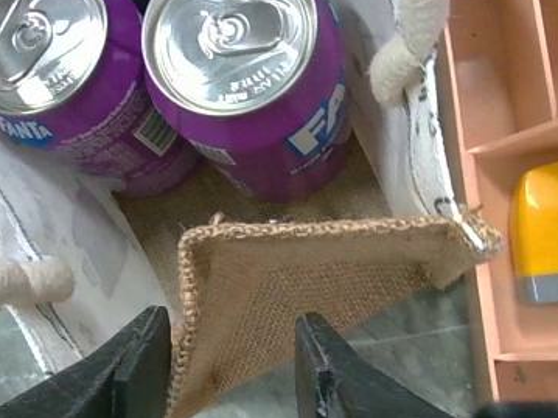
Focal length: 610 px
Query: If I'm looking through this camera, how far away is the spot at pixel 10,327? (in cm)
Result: Approx. 30.4 cm.
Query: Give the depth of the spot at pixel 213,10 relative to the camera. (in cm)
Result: Approx. 18.9 cm.
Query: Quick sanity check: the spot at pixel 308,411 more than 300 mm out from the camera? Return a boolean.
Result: False
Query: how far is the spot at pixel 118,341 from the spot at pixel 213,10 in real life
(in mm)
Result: Approx. 114 mm.
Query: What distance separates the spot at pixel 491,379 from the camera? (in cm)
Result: Approx. 22.4 cm.
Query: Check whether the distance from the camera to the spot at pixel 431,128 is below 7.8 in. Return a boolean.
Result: True
